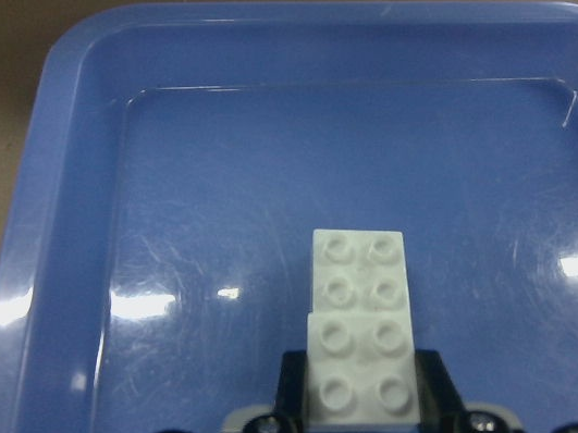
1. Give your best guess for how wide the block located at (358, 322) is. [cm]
3.1 centimeters.
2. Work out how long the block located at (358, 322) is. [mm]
64 millimeters.
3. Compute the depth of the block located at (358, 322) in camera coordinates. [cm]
15.5 centimeters.
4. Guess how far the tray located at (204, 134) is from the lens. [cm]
22.3 centimeters.
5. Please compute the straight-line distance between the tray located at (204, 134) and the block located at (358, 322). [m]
0.114 meters.
